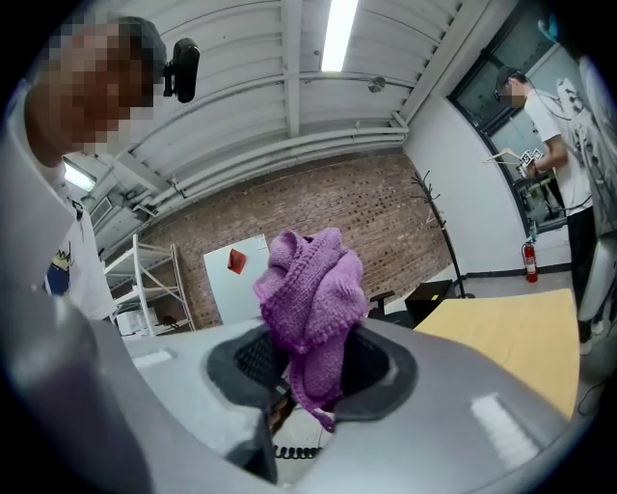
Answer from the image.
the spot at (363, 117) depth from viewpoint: 1.70 m
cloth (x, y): (311, 290)
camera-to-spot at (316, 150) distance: 1.75 m
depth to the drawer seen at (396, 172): Drawer not visible
